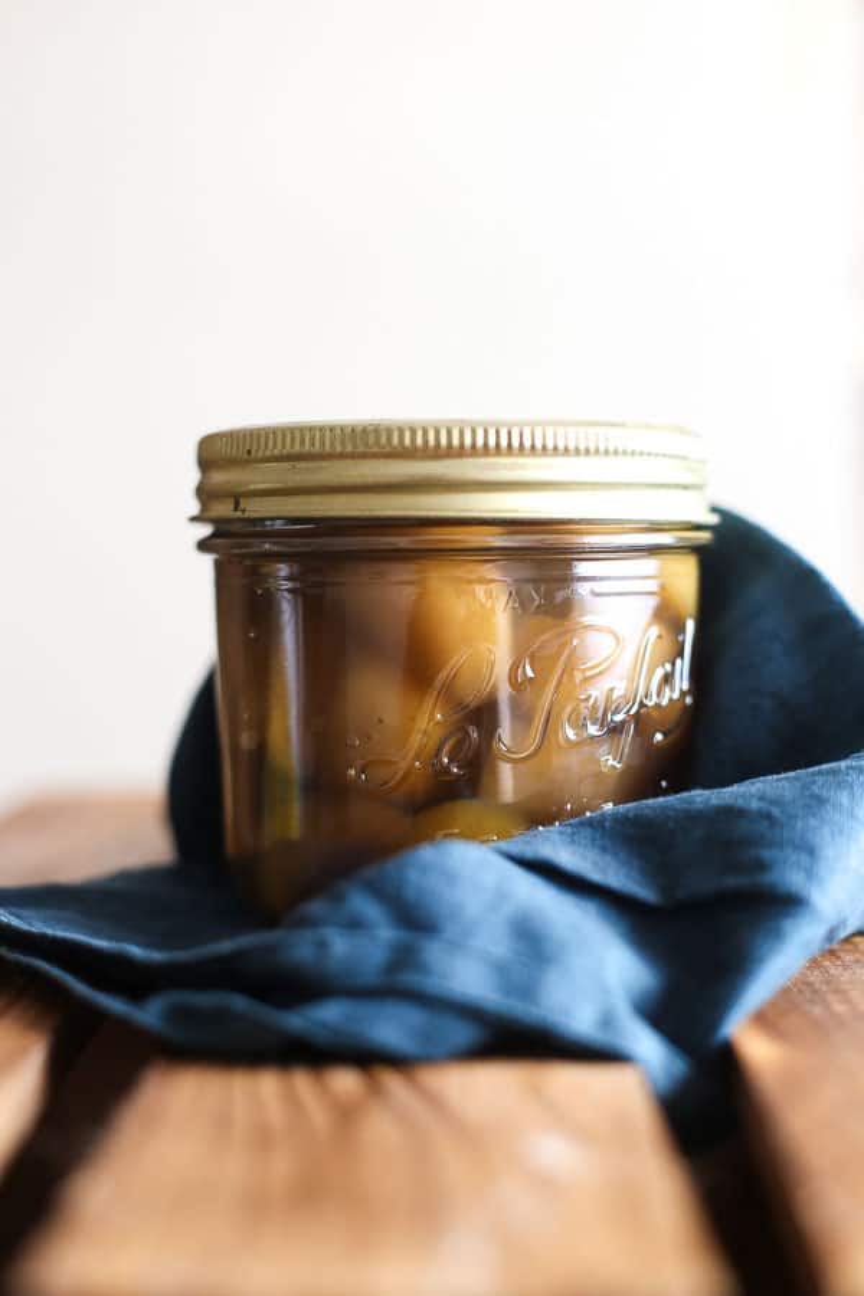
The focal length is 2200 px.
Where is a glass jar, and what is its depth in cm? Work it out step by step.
Location: (445, 631)
Edge pixels: (221, 735), (709, 510)
Apparent size = √((709 - 221)² + (735 - 510)²) = 537 px
Physical size ≈ 11.0 cm
Distance = focal length × physical size / apparent size = 2200 × 11.0 / 537 = 45.1 cm
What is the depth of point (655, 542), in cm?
46.6
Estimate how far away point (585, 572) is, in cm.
45.3
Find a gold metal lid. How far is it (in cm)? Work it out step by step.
Location: (455, 471)
Edge pixels: (200, 471), (706, 475)
Apparent size = √((706 - 200)² + (475 - 471)²) = 506 px
Physical size ≈ 10.3 cm
Distance = focal length × physical size / apparent size = 2200 × 10.3 / 506 = 44.8 cm
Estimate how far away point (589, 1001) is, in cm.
38.8
